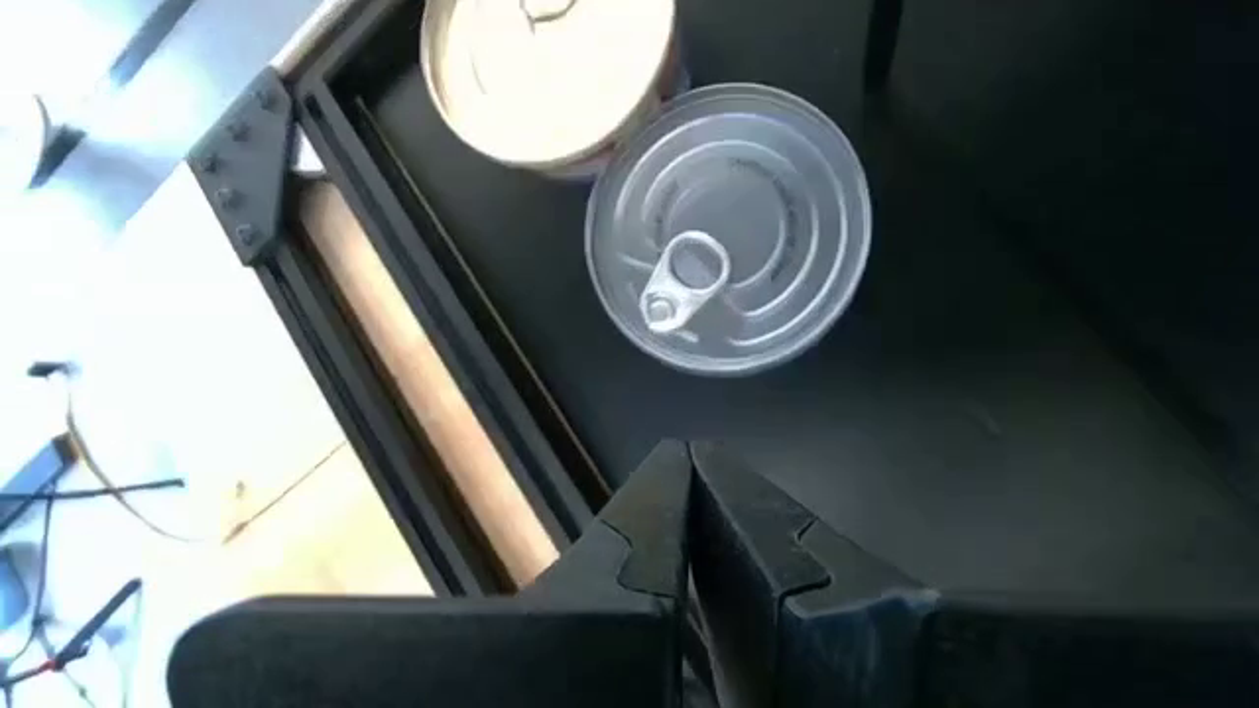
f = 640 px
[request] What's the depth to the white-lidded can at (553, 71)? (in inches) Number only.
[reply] 7.9
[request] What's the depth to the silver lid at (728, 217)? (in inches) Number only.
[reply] 7.7
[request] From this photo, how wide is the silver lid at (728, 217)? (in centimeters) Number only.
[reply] 8.9
